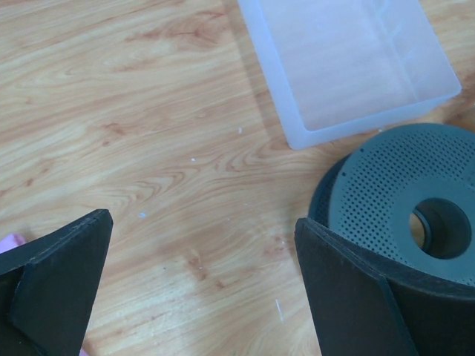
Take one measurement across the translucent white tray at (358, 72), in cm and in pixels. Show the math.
Actual size: about 17.9 cm
Edges: (264, 75), (432, 30)
Size in pixels = sqrt((432 - 264)^2 + (75 - 30)^2) = 174 px
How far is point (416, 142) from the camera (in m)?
0.300
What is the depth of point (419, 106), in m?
0.330
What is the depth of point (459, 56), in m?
0.393
